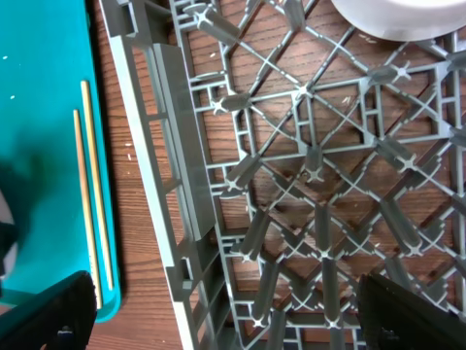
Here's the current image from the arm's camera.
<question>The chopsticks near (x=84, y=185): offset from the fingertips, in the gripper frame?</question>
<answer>left by 0.159 m; down by 0.086 m; forward by 0.240 m</answer>
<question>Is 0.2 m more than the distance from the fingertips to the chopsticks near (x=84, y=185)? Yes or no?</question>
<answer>no</answer>
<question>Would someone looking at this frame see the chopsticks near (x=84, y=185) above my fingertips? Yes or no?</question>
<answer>yes</answer>
